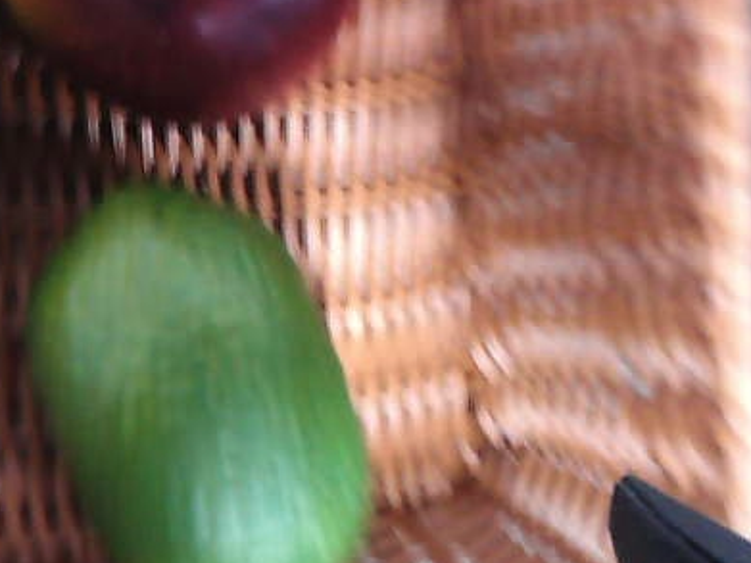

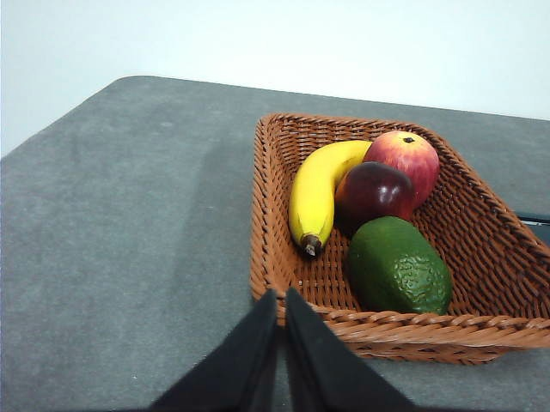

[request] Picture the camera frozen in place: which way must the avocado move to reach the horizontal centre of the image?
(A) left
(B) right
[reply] A
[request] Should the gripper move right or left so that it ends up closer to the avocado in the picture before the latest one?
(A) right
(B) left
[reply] B
